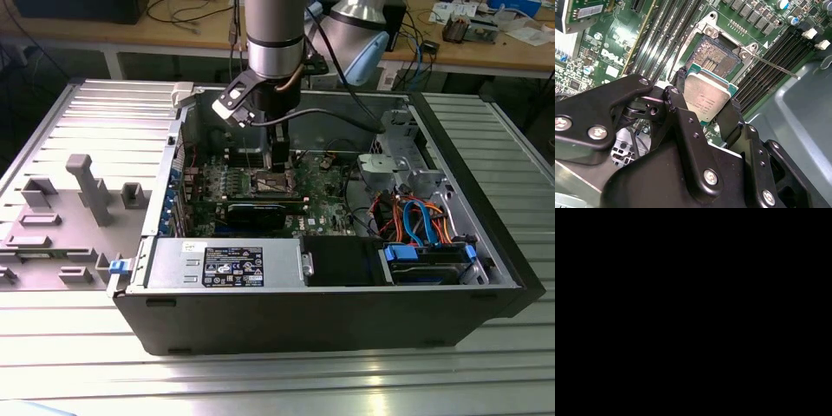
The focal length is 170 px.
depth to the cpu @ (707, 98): 15 centimetres
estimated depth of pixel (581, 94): 7 centimetres
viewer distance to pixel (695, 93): 15 centimetres
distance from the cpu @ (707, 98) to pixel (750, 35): 9 centimetres
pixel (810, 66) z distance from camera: 19 centimetres
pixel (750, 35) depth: 18 centimetres
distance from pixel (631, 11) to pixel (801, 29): 17 centimetres
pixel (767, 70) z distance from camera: 20 centimetres
